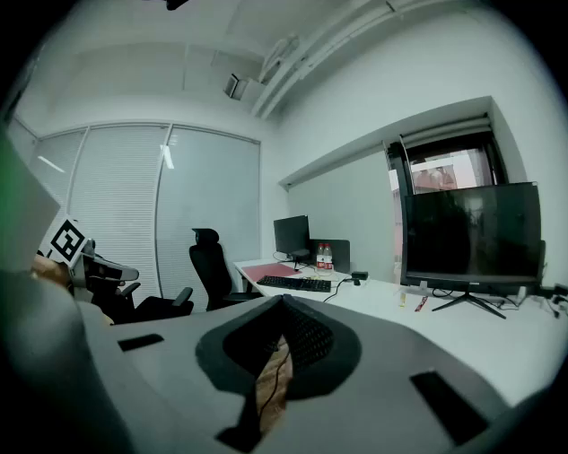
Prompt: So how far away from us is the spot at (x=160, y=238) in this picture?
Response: 104 centimeters or so.

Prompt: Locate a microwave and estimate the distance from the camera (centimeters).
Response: I can't see the microwave here.

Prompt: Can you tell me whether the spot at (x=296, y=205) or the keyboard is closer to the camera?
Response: The keyboard, it seems.

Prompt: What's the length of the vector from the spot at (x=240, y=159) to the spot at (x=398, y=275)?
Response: approx 196 centimeters

